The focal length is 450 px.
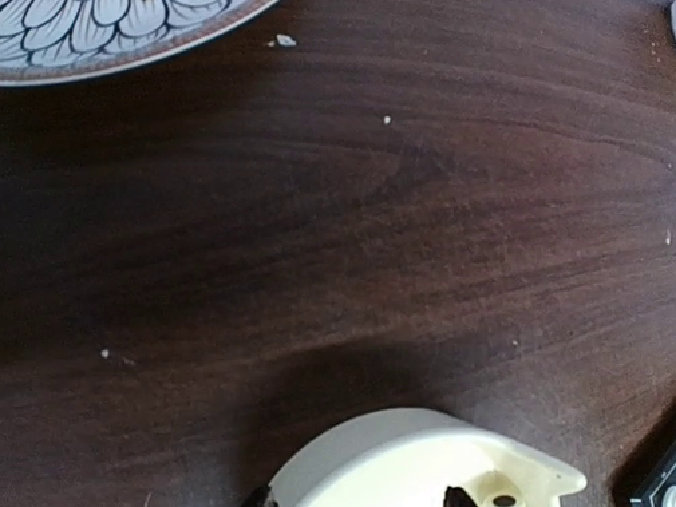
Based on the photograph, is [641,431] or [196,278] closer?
[196,278]

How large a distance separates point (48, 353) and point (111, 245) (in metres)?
0.05

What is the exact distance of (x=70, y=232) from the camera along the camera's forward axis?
0.15m

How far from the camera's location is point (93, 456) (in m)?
0.14

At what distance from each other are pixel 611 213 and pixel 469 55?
0.382 feet

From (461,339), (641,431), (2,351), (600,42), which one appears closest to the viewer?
(2,351)

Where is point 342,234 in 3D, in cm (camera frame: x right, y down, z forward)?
(0.2, -0.7, 17.4)

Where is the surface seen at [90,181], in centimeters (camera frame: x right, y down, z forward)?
(-9.2, -2.8, 14.9)

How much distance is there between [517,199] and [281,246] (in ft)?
0.37

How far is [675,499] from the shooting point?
0.623ft

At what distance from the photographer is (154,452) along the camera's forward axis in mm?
145

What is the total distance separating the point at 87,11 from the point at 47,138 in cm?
5.3

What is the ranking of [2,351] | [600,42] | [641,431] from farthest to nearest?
[600,42] → [641,431] → [2,351]

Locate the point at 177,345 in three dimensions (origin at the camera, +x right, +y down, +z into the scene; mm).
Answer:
(-58, 33, 153)

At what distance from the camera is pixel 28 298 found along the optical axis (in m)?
0.14

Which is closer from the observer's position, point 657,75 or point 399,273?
point 399,273

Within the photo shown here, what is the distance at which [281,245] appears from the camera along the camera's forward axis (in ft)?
0.55

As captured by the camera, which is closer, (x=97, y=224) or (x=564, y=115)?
(x=97, y=224)

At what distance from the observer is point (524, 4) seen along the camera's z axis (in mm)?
219

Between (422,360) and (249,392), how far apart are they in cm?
7.0

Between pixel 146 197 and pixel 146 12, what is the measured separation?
74 mm

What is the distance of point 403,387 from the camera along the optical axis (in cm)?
17.4

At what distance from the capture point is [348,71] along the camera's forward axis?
182mm
